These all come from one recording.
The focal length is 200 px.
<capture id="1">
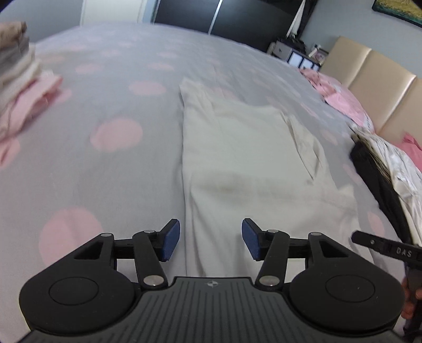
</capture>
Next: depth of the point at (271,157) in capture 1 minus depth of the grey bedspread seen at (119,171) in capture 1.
11.1 centimetres.
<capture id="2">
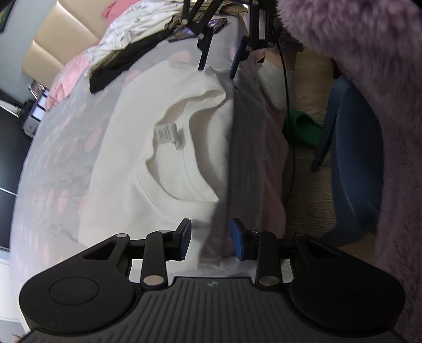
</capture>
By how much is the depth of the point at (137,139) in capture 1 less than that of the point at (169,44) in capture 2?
18.0 centimetres.
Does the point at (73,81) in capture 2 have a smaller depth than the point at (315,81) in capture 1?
Yes.
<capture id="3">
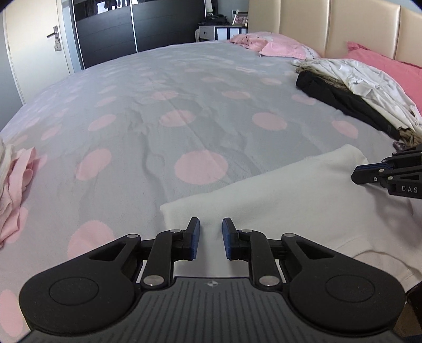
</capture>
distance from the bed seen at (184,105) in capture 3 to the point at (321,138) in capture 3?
29.1 centimetres.
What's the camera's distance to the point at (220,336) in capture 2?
3.8 centimetres.
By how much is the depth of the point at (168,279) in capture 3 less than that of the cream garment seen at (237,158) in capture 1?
20.7 centimetres.
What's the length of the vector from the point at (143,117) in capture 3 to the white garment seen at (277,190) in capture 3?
31.4 centimetres.
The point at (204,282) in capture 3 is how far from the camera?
6.0 centimetres.
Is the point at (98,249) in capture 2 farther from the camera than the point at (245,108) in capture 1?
No.
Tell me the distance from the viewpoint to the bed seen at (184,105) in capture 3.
41.4 centimetres.
